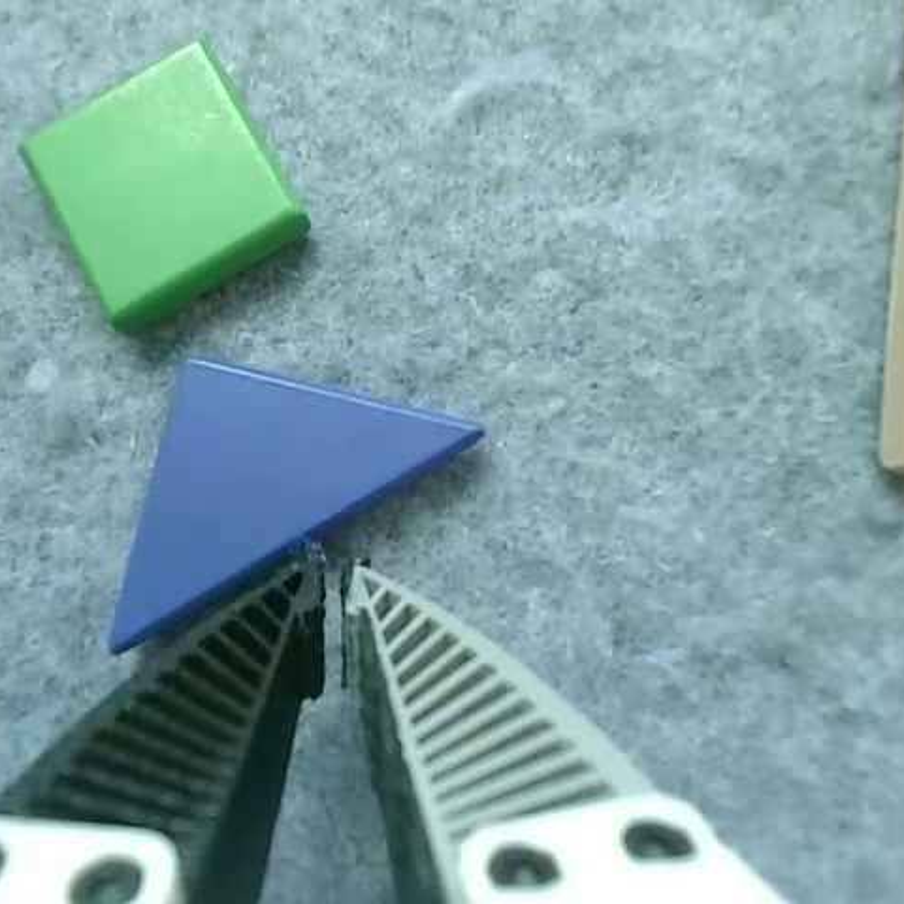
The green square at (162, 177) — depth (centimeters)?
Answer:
The green square at (162, 177) sits about 13.4 cm away.
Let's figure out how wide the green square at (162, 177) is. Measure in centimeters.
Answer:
Something like 3.5 cm.
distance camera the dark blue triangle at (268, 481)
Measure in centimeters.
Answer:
Around 12.7 cm.
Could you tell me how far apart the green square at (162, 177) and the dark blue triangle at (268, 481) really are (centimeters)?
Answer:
approx 5.1 cm
